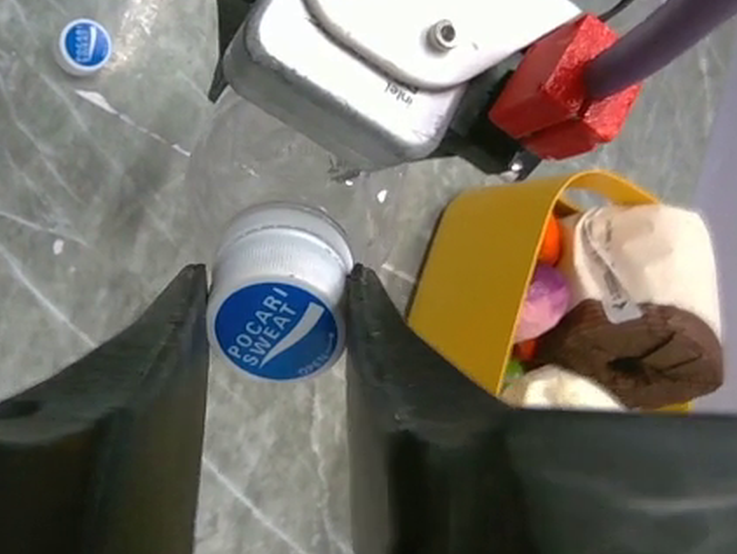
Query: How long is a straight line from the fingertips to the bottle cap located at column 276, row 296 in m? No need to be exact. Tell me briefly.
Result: Close to 0.02 metres.
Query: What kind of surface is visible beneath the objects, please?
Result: A grey, marble-patterned surface
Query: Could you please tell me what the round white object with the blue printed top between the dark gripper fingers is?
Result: It is a Pocari Sweat bottle cap.
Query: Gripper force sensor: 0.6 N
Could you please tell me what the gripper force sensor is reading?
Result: The gripper force sensor reads 0.6 N.
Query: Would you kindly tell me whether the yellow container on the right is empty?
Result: No, the yellow container has several items in it.
